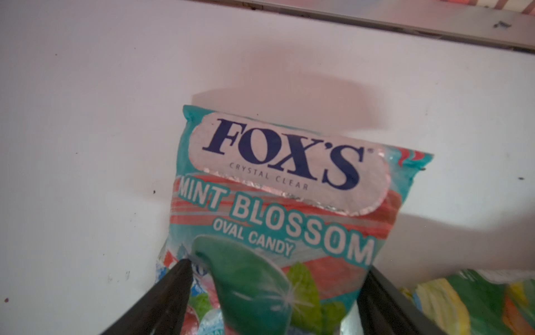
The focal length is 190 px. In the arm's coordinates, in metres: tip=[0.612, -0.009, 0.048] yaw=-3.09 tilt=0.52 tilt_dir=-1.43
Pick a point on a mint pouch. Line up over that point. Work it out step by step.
Mint pouch: at (287, 201)
Where the gripper would land: (268, 273)
Gap right in the image ≈ 0.010 m
Gap up in the image ≈ 0.036 m
Image right, in the arm's axes = (cos(yaw), sin(yaw)) = (cos(-3.09), sin(-3.09)) = (-0.999, -0.052)
Image up, in the arm's axes = (-sin(yaw), cos(yaw)) = (0.052, -0.999)
Move = gap right · image right + gap up · image up = 0.010 · (-0.999, -0.052) + 0.036 · (0.052, -0.999) = (-0.008, -0.036) m
Target = tip + move = (0.612, -0.009) + (-0.008, -0.036) = (0.604, -0.045) m
Length of the move = √((-0.008)² + (-0.036)²) = 0.037 m
Lined up before moving (within 0.02 m)? 0.037 ≥ 0.02, so no
